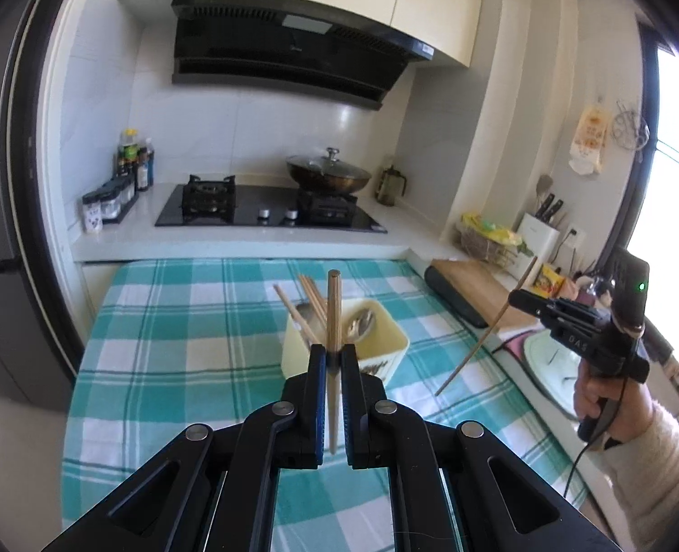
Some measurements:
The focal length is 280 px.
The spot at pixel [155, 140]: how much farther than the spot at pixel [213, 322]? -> Roughly 362 mm
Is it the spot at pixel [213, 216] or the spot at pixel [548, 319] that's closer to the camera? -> The spot at pixel [548, 319]
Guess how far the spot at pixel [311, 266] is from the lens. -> Roughly 752 mm
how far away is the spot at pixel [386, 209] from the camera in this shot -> Roughly 1215 mm
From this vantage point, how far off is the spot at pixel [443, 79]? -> Roughly 922 mm
